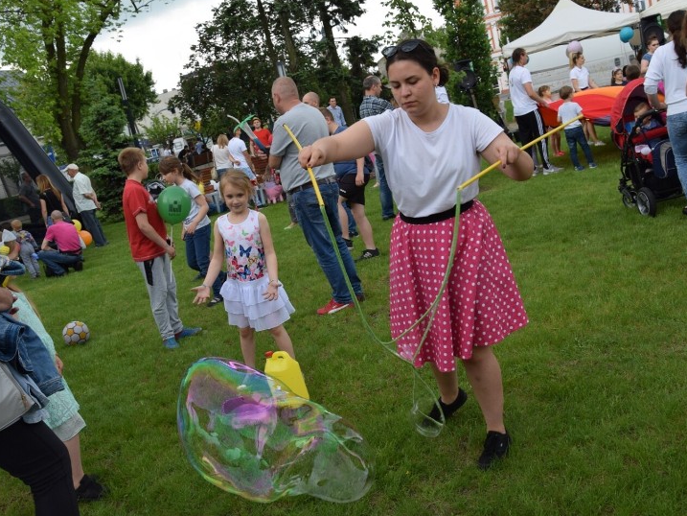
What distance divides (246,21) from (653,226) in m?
22.3

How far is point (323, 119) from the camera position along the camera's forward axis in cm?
614

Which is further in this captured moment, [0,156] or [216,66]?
[216,66]

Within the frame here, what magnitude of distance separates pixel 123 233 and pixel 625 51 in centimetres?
2000

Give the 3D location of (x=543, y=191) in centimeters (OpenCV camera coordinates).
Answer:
(304, -101, 981)

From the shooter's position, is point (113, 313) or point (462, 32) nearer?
point (113, 313)

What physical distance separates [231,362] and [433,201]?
126 cm

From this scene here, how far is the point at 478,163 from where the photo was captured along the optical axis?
3.01m

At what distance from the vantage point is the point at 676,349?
4152 millimetres

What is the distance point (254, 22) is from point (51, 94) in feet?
27.4

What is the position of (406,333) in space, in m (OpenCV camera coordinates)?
(0.31, 0.37, 3.20)

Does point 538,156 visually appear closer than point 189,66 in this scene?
Yes

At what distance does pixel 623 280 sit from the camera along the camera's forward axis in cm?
549

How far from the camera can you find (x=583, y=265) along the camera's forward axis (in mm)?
6110

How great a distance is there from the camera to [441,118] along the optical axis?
2.99 m

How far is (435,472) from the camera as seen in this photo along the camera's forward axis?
3434 mm

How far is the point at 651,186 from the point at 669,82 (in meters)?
1.63

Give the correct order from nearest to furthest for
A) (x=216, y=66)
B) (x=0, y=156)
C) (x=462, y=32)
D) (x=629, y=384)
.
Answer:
(x=629, y=384)
(x=462, y=32)
(x=0, y=156)
(x=216, y=66)

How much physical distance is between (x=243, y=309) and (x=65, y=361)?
3.22 meters

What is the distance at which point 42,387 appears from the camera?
279 centimetres

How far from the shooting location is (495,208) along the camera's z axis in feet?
30.5

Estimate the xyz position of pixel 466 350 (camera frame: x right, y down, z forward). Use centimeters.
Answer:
(58, 44, 308)

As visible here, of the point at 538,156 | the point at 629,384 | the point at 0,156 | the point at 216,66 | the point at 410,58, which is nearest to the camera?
the point at 410,58
